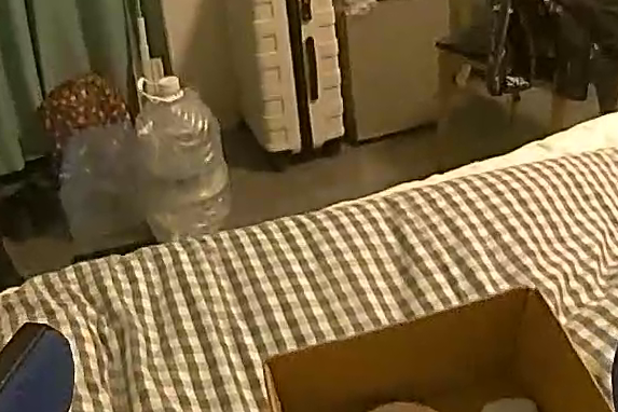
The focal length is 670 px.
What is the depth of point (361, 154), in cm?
224.6
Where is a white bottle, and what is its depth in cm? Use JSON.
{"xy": [178, 132], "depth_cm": 176.3}
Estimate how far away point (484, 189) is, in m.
0.748
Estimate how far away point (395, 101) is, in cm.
228.3
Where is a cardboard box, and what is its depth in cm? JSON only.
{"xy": [453, 360], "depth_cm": 51.0}
